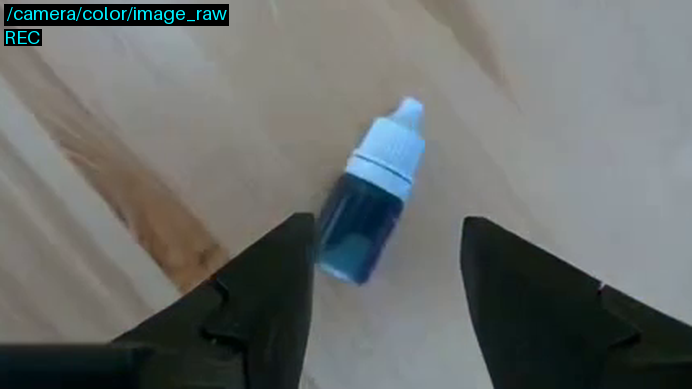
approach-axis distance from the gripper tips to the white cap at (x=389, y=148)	0.043 meters
